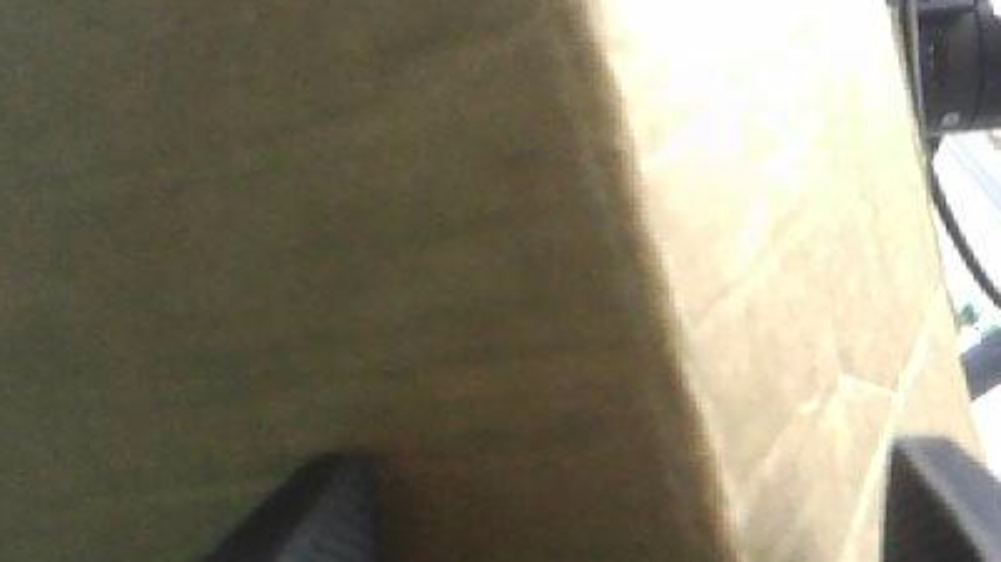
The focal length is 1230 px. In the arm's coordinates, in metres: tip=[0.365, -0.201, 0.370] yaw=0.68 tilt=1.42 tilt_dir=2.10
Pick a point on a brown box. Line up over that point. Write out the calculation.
Brown box: pixel (205, 48)
Where the gripper would land: (635, 532)
Error right in the picture ≈ -0.058 m
Error up in the picture ≈ 0.015 m
Picture right, in the arm's axes = (cos(yaw), sin(yaw)) = (cos(0.68), sin(0.68)) = (0.778, 0.629)
Picture up, in the arm's axes = (-sin(yaw), cos(yaw)) = (-0.629, 0.778)
Move = error right × picture right + error up × picture up = -0.058 × (0.778, 0.629) + 0.015 × (-0.629, 0.778) = (-0.055, -0.025) m
New position = tip + move = (0.365, -0.201) + (-0.055, -0.025) = (0.310, -0.226) m
Length of the move = √((-0.055)² + (-0.025)²) = 0.060 m
Lined up already (within 0.02 m)? 0.060 ≥ 0.02, so no
